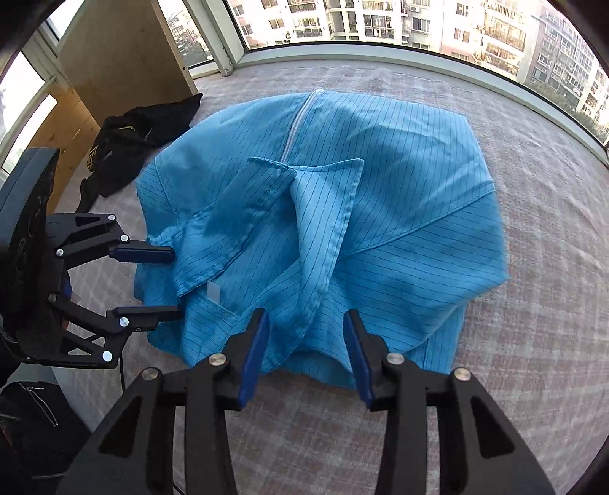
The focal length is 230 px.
### Judging by depth only, is the spot at pixel (231, 195) nearer to the viewer than the spot at pixel (238, 157)?
yes

### Need to know the nearer one: the spot at pixel (421, 276) or the spot at pixel (261, 114). Answer in a sentence.
It looks like the spot at pixel (421, 276) is nearer.

### For this image, determine the depth of the spot at pixel (474, 227). Answer in metres. Tell me briefly.
About 0.125 meters from the camera.

### Tell me the distance from the viewpoint to the spot at pixel (195, 114). Answer in metres. Tell me briefly.
About 0.342 meters from the camera.

### I'd like the distance from the camera to the spot at pixel (259, 287). Answer in metres. Tell me briefly.
0.155 meters.

### How far off is the spot at pixel (231, 195) from the spot at pixel (421, 276)? Answer in metres. Tell me briefly.
0.145 meters

